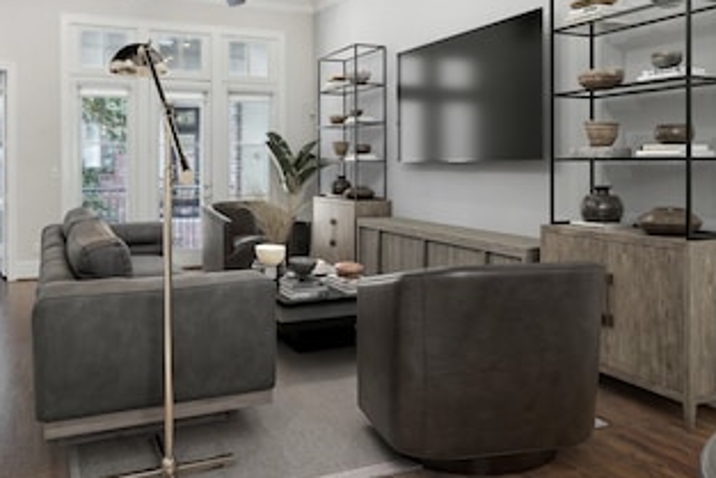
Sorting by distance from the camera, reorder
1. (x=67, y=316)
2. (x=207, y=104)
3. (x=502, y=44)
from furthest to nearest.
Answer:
(x=207, y=104) > (x=502, y=44) > (x=67, y=316)

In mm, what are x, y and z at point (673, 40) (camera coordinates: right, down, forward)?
(1667, -1102, 3470)

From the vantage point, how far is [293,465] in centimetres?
253

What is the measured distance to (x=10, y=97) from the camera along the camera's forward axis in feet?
18.6

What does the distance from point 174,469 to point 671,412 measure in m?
2.40

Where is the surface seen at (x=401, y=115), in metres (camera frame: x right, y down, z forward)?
(0.36, -1.18, 5.68)

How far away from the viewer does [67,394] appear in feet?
7.75

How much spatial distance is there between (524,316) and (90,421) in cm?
176

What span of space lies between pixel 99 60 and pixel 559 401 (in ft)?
18.9

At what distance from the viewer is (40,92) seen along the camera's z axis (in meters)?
5.85

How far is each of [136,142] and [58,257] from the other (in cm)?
385

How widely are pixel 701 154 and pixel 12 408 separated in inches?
142

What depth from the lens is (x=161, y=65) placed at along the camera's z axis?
2.12 meters

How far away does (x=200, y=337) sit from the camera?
2580mm

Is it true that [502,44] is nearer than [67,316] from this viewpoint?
No

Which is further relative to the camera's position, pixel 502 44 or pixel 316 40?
pixel 316 40

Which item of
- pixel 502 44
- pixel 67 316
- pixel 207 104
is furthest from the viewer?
pixel 207 104

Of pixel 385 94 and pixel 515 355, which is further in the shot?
pixel 385 94

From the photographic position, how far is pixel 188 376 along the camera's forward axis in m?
2.59

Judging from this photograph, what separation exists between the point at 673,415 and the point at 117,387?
8.60ft

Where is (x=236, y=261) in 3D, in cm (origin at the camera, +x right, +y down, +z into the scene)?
(-103, 17, 493)

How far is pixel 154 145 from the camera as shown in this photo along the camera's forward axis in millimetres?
6531

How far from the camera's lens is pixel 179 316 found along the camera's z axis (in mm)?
2509
